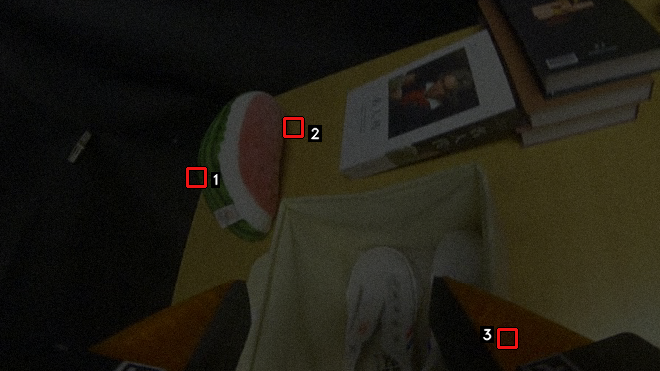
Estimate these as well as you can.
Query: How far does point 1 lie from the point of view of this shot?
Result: 1073 mm
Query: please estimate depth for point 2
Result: 703 mm
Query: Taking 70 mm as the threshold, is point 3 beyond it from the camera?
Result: yes
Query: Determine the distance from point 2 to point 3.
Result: 646 mm
